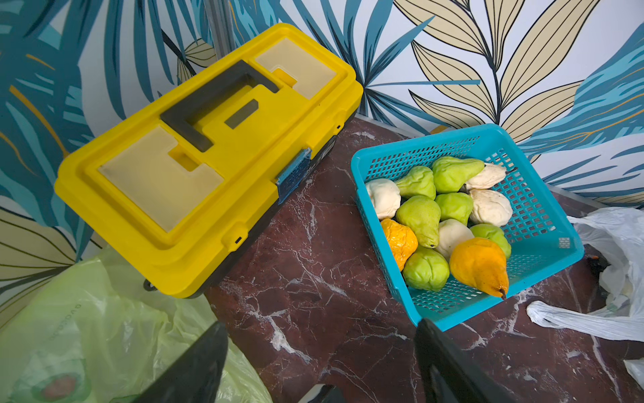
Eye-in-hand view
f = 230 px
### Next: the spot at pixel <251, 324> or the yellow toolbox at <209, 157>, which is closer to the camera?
yellow toolbox at <209, 157>

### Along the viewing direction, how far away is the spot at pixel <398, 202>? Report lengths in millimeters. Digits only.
397

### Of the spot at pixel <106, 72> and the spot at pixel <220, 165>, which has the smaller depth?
spot at pixel <220, 165>

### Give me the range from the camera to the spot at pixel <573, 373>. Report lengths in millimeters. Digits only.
401

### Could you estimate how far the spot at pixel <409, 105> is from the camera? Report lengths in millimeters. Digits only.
518

